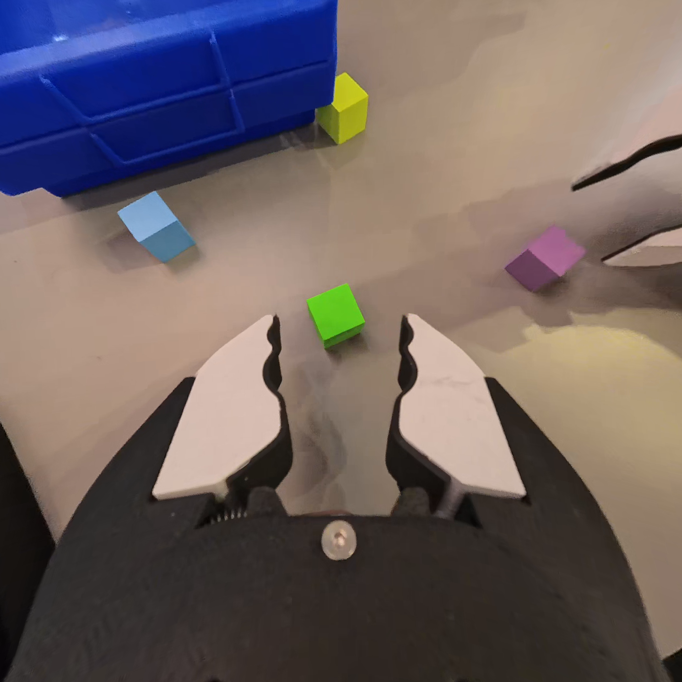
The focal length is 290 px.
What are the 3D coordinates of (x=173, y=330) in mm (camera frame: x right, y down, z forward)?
(-104, -7, 178)

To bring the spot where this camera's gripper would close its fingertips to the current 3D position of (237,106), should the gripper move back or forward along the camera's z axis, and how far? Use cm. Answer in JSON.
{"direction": "forward", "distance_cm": 2.3}

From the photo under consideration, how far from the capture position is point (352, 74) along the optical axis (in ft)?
0.75

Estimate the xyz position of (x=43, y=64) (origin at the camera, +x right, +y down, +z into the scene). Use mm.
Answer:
(-129, -120, 124)

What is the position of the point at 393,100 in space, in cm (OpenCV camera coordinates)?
(4.1, -18.9, 22.5)

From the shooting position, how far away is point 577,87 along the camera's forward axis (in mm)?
234

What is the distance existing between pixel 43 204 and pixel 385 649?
0.29 metres

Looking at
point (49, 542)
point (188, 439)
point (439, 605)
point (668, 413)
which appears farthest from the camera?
point (668, 413)

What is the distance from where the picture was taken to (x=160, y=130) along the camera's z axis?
0.16 m

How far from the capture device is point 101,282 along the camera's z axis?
183 mm

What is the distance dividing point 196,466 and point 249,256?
0.508ft

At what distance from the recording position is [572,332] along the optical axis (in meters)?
0.19

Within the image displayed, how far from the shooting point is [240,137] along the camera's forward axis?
201 mm

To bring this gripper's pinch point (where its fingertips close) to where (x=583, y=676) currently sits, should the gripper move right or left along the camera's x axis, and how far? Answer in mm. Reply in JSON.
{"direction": "right", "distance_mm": 31}

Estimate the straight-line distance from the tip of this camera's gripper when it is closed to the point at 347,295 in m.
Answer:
0.02

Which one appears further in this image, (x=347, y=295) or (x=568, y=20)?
(x=568, y=20)

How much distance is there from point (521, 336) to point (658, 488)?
0.11m

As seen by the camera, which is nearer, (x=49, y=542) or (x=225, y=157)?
(x=49, y=542)

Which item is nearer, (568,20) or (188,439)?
(188,439)

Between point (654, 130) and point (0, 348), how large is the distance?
374 mm

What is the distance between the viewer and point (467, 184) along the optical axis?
21.0 centimetres

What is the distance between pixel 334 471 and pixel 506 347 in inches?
5.19

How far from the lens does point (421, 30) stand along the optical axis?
0.24 meters

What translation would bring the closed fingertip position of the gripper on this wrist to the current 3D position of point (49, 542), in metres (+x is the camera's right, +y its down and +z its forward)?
(-0.150, 0.115, 0.005)

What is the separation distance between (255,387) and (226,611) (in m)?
0.05

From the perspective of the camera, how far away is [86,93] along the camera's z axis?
137mm

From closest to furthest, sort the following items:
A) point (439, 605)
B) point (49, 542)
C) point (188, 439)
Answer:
1. point (439, 605)
2. point (188, 439)
3. point (49, 542)
